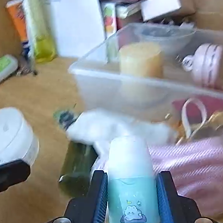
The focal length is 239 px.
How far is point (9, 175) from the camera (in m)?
0.147
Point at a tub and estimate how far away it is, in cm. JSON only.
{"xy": [1, 144], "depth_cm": 15.7}
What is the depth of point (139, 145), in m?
0.131
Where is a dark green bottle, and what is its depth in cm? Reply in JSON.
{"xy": [76, 169], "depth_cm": 19.6}
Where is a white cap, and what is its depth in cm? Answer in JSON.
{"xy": [130, 157], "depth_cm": 12.3}
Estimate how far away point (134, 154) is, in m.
0.126
